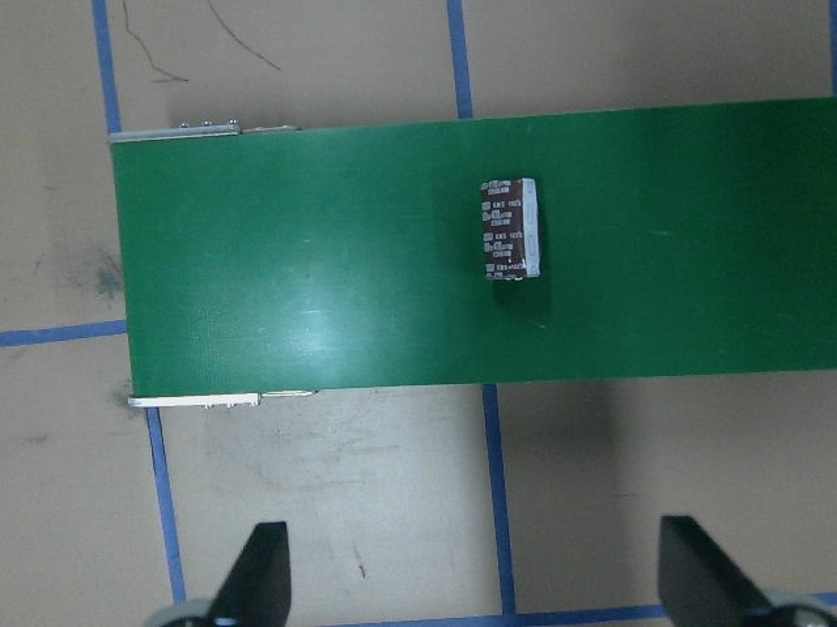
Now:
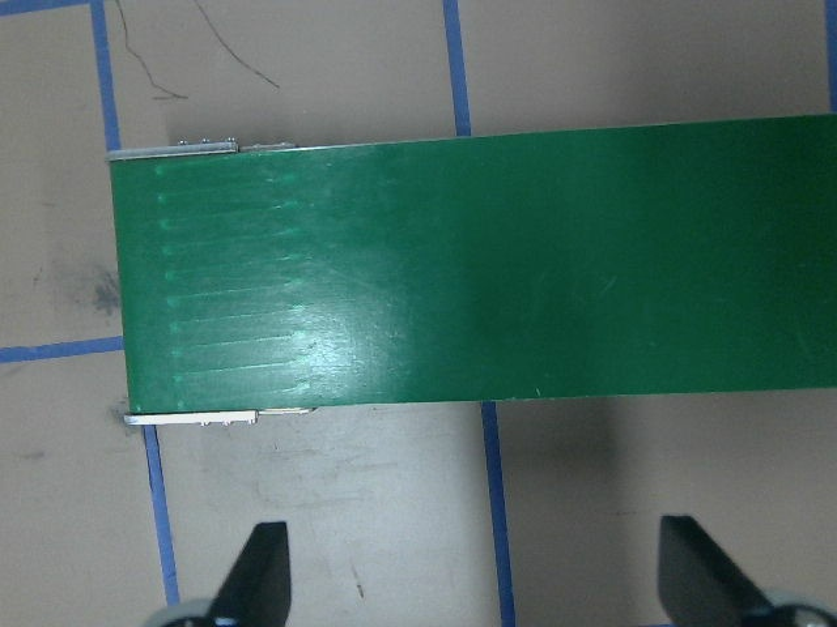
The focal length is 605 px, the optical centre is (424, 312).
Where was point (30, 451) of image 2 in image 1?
[34, 434]
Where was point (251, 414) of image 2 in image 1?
[254, 397]
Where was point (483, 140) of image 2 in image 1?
[483, 123]
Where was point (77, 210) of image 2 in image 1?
[79, 194]
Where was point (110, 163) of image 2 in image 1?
[111, 146]
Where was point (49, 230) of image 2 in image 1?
[50, 214]
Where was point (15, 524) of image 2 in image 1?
[19, 506]
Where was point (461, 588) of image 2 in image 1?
[461, 568]
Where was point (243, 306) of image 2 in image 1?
[246, 288]
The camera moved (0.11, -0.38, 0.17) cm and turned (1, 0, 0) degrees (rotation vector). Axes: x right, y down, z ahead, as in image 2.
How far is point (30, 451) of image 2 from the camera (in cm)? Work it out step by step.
In image 1: (34, 434)
Lens distortion: small
Corrected for the turn = (34, 434) rotated by (-1, 0, 0) degrees = (33, 445)
Disparity in y = 445 - 451 = -6 px, too small to triangulate
Depth by eye: about 43.9 cm
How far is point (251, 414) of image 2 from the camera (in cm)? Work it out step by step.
In image 1: (254, 397)
Lens distortion: small
Corrected for the turn = (254, 397) rotated by (-1, 0, 0) degrees = (254, 408)
Disparity in y = 408 - 414 = -6 px, too small to triangulate
Depth by eye: about 35.5 cm
